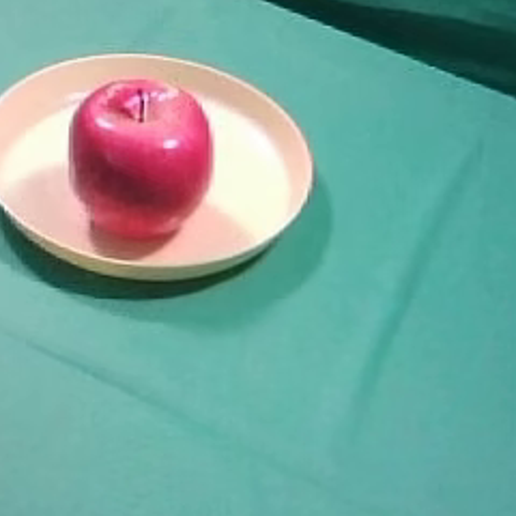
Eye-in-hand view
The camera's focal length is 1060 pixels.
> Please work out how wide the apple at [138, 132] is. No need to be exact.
0.07 m
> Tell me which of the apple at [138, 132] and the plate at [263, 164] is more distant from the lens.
The plate
